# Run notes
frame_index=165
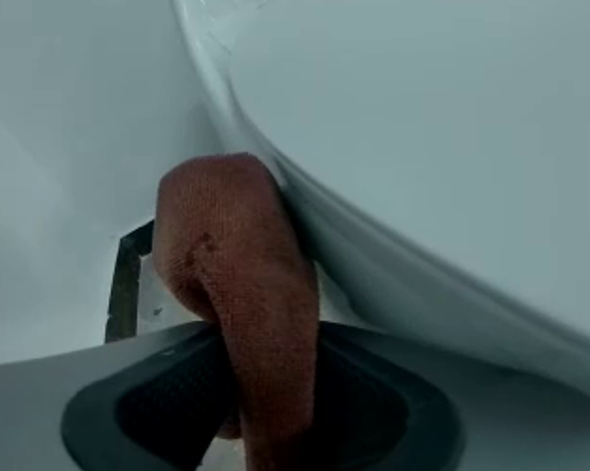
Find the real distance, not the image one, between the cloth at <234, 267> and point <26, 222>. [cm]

I get 64.7 cm.

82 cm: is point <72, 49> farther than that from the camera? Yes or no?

no

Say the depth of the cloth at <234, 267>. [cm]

Its depth is about 8.4 cm.

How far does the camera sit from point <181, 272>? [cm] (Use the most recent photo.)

About 9.0 cm.

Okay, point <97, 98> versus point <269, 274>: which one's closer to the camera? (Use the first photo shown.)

Closer: point <269, 274>

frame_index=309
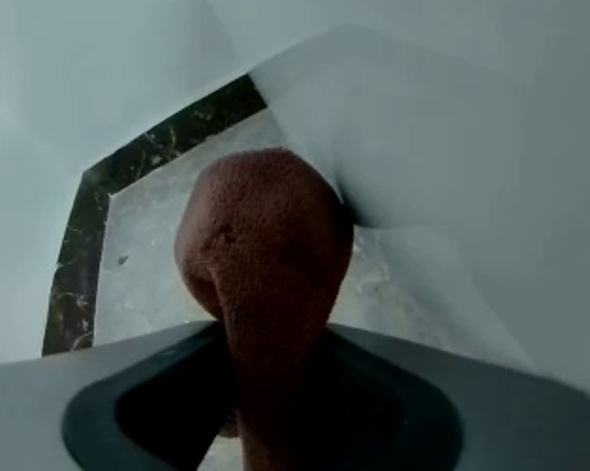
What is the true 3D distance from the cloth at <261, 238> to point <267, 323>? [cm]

Straight line: 2.7 cm.

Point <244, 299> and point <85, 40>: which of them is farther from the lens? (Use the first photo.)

The more distant is point <85, 40>.

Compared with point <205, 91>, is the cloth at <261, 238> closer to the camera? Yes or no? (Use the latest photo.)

yes

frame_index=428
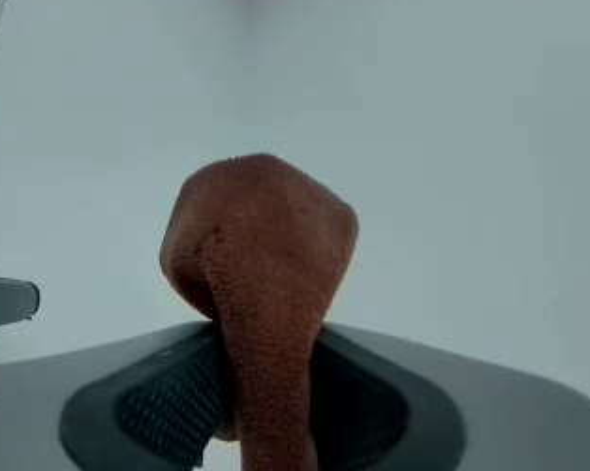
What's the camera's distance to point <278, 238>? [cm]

Somewhere near 9.6 cm.

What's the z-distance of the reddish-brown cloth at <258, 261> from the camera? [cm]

Approximately 9.3 cm.

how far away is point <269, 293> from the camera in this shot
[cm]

Its depth is about 9.2 cm.

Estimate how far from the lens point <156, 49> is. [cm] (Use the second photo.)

It's 41.6 cm away.

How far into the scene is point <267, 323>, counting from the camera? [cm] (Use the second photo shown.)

About 9.1 cm from the camera.

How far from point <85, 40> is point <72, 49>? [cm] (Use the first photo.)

~3.6 cm

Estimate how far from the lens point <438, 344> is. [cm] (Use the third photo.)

Roughly 62.6 cm.

